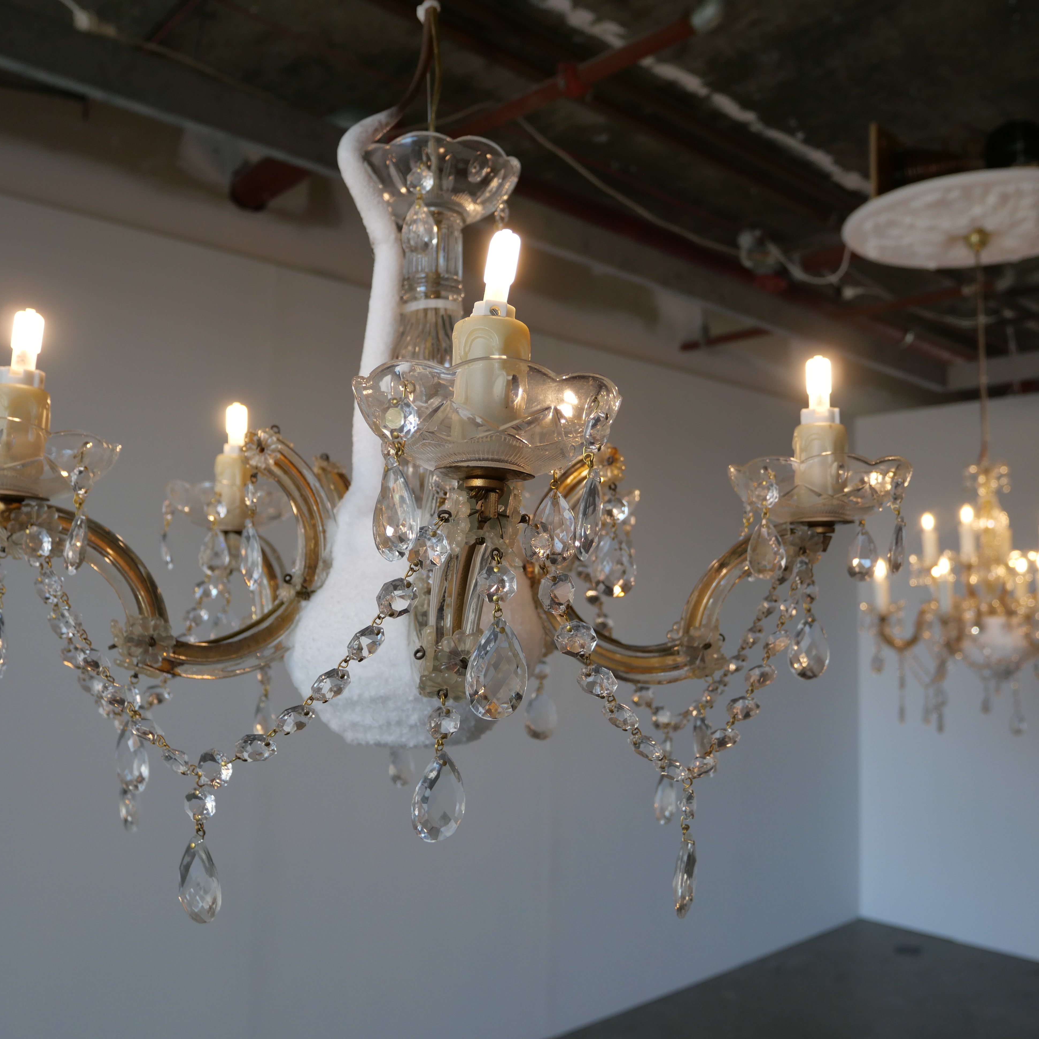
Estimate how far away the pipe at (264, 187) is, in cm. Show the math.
Opposite edges: (235, 204), (291, 163)
Physical span ≈ 18.0 cm
Span in the image = √((291 − 235)² + (204 − 163)²) = 69 px
Focal length ≈ 960 px
Depth = focal length × physical span ÷ span in the image = 960 × 18.0 ÷ 69 = 250.4 cm
